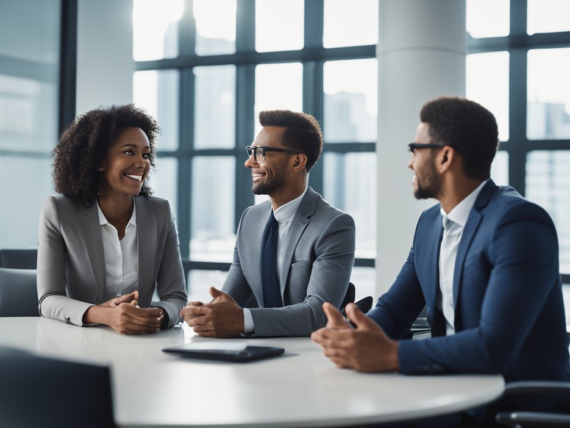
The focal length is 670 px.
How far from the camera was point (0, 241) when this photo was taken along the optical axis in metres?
5.28

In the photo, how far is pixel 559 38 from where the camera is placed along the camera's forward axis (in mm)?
5508

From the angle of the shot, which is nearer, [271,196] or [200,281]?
[271,196]

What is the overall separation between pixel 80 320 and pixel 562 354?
1528 millimetres

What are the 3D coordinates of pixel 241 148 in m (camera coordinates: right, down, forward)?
(-0.43, -0.64, 6.56)

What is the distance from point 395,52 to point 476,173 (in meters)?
3.49

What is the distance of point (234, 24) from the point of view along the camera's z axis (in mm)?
6609

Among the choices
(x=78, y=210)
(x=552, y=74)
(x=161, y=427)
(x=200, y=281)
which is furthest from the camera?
(x=200, y=281)

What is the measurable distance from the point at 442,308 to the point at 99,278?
1.29 metres

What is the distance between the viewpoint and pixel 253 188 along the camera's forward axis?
2.79 meters

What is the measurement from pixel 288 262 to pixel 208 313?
1.75ft

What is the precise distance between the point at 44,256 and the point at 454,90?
12.2 feet

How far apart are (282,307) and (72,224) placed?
2.87 feet

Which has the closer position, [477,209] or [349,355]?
[349,355]

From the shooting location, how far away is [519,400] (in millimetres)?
1778

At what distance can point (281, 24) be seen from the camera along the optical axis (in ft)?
20.9

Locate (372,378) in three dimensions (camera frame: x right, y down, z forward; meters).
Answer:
(0.21, 0.38, 1.57)

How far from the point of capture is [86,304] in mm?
2326

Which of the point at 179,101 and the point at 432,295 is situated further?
the point at 179,101

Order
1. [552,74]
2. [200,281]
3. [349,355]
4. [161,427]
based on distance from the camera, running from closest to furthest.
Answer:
[161,427] → [349,355] → [552,74] → [200,281]

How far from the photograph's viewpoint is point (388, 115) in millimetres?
5337

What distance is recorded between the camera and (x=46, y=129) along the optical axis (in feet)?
18.7

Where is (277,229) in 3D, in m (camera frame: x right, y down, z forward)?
(-0.03, 0.06, 2.72)
